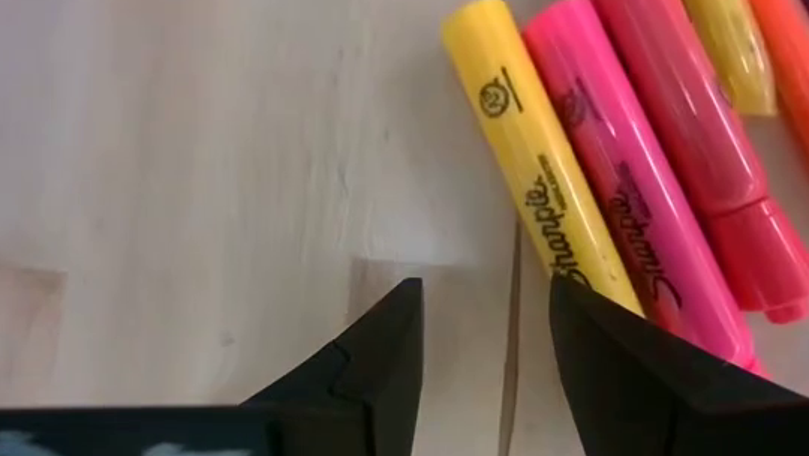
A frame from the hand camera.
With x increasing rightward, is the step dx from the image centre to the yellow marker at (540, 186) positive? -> Yes
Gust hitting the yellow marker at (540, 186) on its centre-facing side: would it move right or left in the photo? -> Right
